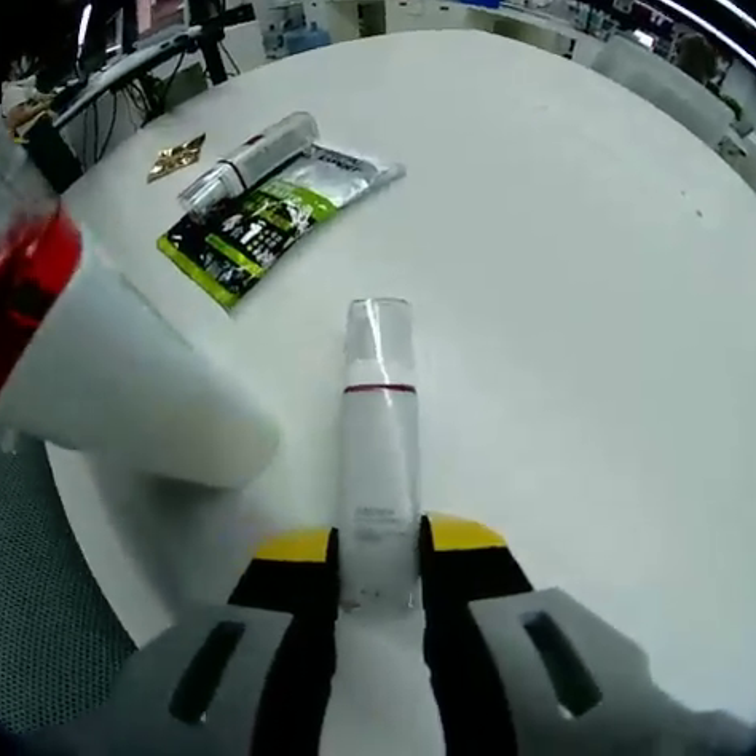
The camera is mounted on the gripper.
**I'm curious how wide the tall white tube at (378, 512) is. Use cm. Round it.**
3

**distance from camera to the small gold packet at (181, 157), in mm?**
252

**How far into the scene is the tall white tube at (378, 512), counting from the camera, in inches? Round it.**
4

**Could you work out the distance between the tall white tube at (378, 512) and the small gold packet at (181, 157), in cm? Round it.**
38

